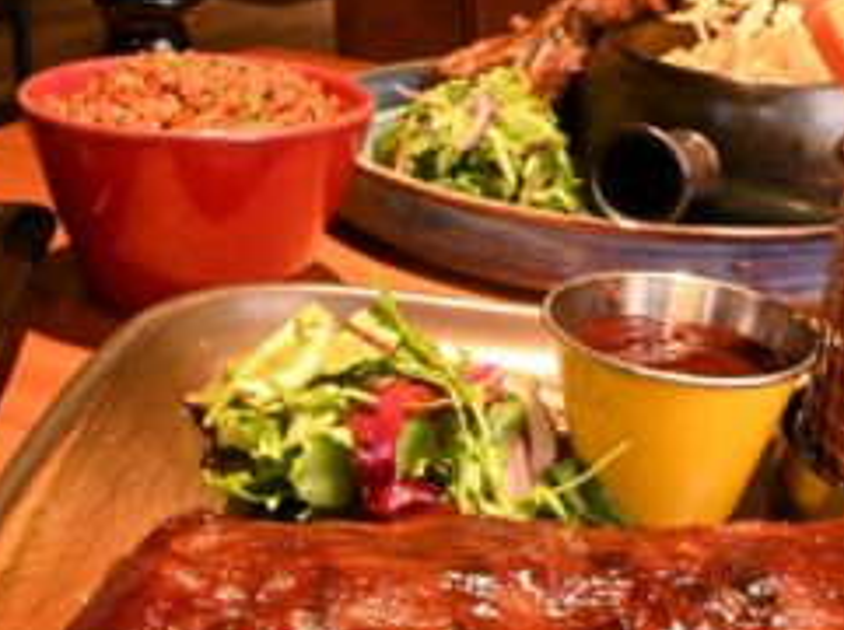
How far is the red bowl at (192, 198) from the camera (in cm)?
56.0
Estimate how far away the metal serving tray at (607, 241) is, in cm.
60.9
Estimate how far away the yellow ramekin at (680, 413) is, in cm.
44.9
